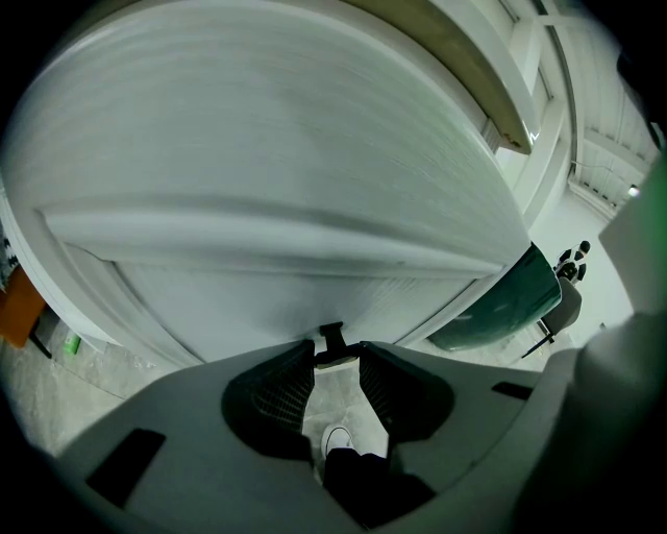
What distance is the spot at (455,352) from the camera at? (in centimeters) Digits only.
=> 71.7
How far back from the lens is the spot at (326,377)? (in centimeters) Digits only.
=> 48.0
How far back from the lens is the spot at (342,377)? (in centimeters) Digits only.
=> 49.1
